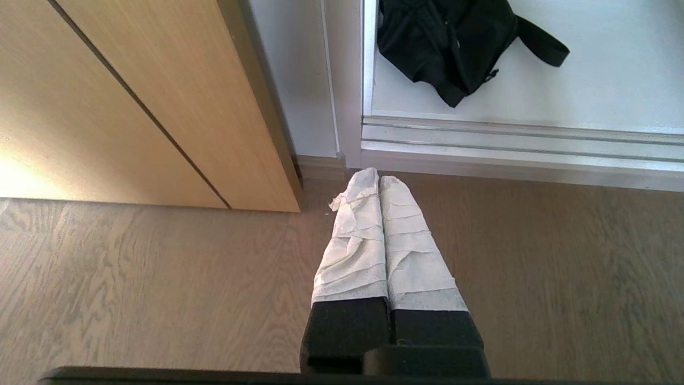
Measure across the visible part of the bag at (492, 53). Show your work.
Actual size ≈ 42.5 cm
Edges: (381, 53), (568, 53)
Size in the image = 568 − 381 = 187 px
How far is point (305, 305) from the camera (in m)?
0.67
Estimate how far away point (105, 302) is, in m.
0.68
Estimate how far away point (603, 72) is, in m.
0.78
